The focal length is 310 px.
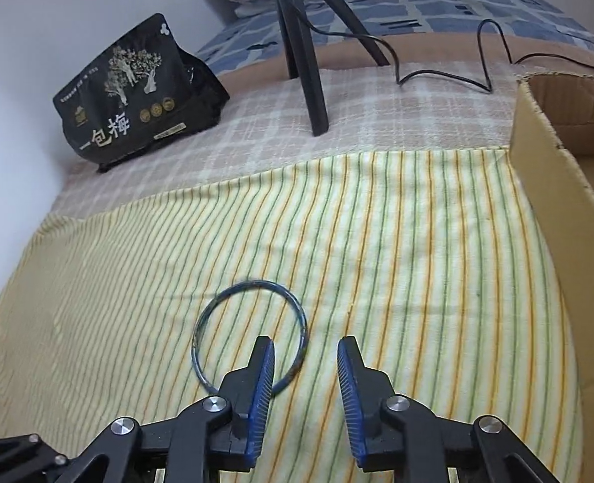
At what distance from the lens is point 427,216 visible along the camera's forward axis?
0.530 ft

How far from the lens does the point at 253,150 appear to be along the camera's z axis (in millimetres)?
262

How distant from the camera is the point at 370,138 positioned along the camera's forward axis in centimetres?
21.9

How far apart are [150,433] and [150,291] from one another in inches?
6.20

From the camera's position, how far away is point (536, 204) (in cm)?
13.1

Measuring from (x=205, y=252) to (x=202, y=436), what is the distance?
0.155 metres

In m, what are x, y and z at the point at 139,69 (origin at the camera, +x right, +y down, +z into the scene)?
(-0.180, -0.200, 0.280)

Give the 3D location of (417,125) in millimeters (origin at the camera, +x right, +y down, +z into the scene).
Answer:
(91, -90, 212)

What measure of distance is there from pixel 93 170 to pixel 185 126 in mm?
227

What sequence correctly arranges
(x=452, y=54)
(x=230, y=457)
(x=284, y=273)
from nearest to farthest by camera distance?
(x=230, y=457)
(x=284, y=273)
(x=452, y=54)

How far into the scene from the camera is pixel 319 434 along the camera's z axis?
11.8 cm

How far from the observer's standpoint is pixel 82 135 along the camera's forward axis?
33.9cm

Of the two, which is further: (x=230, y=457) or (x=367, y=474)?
(x=367, y=474)

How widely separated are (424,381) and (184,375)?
0.427 feet

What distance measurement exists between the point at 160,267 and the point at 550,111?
11.36 inches

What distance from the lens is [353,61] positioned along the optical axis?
0.309 metres

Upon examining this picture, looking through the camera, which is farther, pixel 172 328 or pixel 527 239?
pixel 172 328

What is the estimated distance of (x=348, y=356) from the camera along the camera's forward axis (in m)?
0.101

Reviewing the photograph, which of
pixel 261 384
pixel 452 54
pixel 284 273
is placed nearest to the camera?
pixel 261 384

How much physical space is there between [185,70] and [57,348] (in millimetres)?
308

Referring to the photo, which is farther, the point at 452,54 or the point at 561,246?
the point at 452,54

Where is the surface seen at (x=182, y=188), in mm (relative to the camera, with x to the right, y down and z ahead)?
(-104, -50, 264)

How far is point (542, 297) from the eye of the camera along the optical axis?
0.113m
